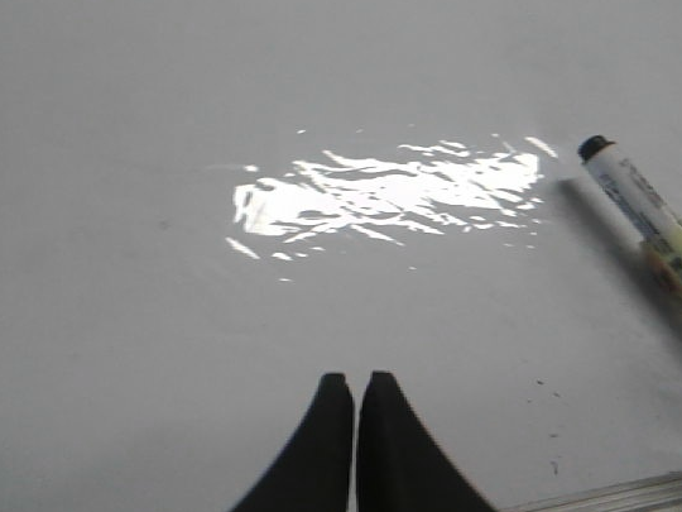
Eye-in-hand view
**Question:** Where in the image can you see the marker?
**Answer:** [666, 242]

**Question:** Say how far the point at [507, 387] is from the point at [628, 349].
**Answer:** 5.6 centimetres

